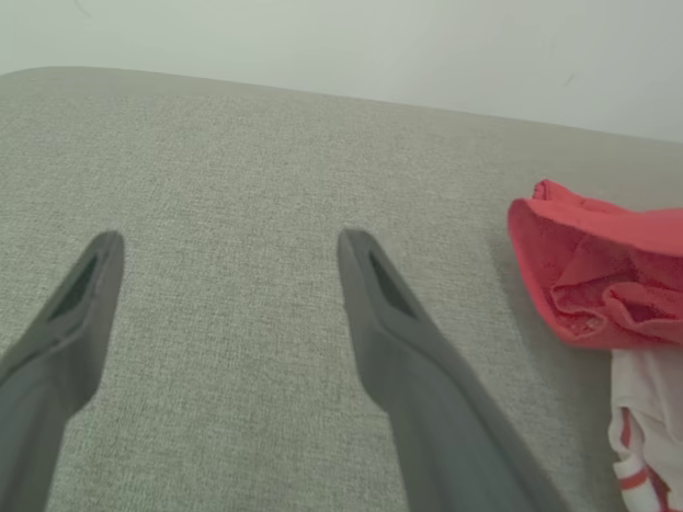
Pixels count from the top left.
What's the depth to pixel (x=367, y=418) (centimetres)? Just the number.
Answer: 21.5
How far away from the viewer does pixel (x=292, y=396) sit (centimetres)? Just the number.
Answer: 21.3
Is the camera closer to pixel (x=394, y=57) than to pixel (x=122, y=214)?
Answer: No.
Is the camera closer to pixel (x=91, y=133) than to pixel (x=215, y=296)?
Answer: No.
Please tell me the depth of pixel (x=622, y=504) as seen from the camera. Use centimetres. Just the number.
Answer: 21.2
